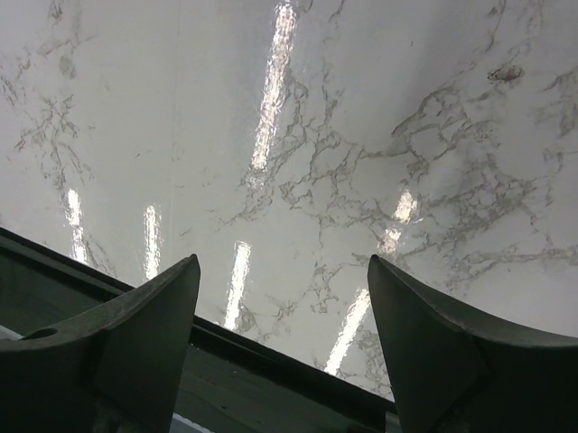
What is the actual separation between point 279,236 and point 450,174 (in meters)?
0.107

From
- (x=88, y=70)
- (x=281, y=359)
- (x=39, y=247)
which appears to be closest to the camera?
(x=88, y=70)

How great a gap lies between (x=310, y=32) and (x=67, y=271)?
0.302m

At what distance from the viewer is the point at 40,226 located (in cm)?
30.7

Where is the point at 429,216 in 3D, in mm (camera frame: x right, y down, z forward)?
(77, 0, 190)

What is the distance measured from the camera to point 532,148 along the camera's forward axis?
0.523ft

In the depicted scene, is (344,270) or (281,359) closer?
(344,270)

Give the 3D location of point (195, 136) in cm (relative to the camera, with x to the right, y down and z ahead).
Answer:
(-5.6, -4.9, 21.4)

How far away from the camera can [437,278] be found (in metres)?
0.205

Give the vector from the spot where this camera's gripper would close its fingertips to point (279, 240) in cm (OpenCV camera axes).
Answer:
(-0.3, -0.6, 8.0)

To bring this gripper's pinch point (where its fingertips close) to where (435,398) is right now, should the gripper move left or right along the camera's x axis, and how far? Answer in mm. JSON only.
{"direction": "right", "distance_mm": 38}

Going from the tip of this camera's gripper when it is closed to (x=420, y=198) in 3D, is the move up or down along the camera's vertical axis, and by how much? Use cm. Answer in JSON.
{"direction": "up", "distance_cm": 3.1}

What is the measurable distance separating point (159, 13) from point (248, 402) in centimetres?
30.9

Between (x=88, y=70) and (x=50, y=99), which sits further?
(x=50, y=99)

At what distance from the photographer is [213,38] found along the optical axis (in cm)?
18.3

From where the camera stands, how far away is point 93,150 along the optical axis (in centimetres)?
24.6

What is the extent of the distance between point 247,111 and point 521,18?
0.131 m

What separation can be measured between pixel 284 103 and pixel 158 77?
0.078m

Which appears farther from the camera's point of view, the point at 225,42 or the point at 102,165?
the point at 102,165

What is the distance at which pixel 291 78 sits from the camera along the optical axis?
0.180 metres

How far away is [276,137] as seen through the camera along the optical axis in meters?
0.198

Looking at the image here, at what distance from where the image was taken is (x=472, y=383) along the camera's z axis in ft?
0.221

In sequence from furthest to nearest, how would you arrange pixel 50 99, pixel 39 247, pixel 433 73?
pixel 39 247 → pixel 50 99 → pixel 433 73

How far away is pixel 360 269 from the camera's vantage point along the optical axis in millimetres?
219

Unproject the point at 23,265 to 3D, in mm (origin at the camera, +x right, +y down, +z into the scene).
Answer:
(-258, 47, 342)

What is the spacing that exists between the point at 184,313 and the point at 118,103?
0.157 metres

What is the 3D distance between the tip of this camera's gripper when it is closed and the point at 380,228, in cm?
7.8
